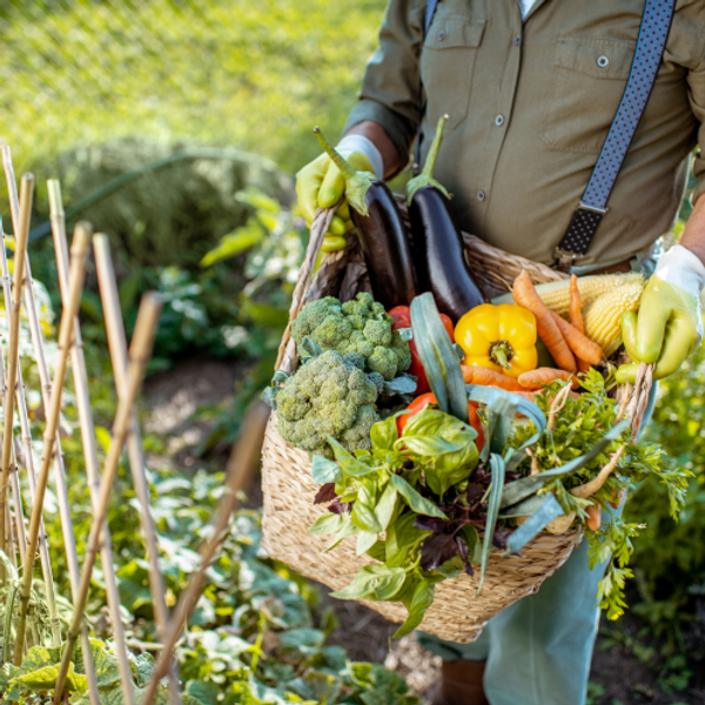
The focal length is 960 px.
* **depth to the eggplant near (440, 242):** 125.6 centimetres
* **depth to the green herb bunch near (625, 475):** 99.3 centimetres
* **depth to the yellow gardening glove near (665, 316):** 107.4 centimetres
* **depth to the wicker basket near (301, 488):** 106.5 centimetres
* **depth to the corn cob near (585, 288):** 123.2 centimetres
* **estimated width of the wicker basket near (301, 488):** 50.4 centimetres
